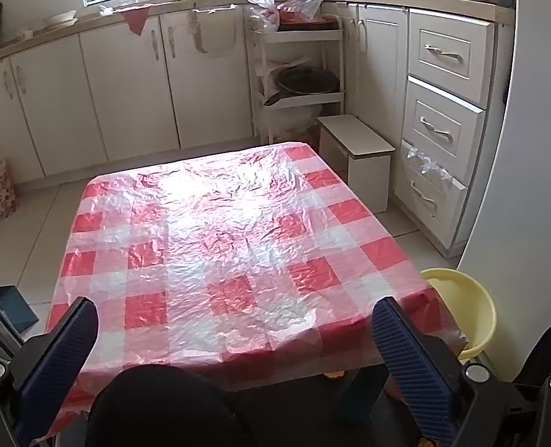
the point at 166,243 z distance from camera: 19.9in
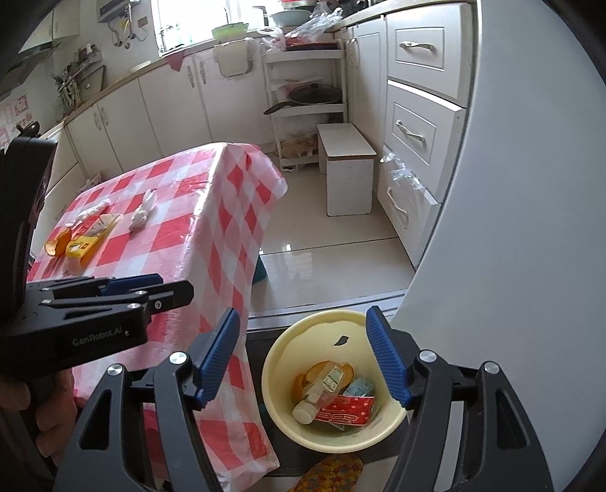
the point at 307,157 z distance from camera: 43.3in
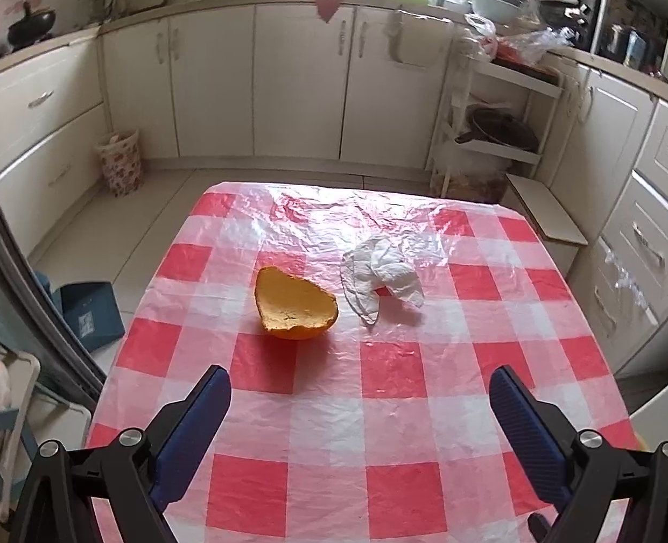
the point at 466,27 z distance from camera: 33.8in
